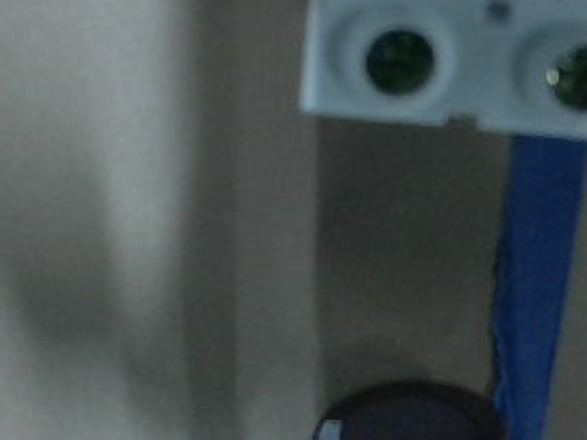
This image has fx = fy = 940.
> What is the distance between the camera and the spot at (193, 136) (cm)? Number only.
13.8
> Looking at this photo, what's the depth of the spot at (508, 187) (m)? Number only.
0.139
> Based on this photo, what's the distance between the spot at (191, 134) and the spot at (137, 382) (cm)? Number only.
4.4
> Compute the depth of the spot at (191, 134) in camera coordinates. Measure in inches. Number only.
5.4
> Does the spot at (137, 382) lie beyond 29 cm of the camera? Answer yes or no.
No
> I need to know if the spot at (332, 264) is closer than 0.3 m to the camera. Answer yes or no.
Yes
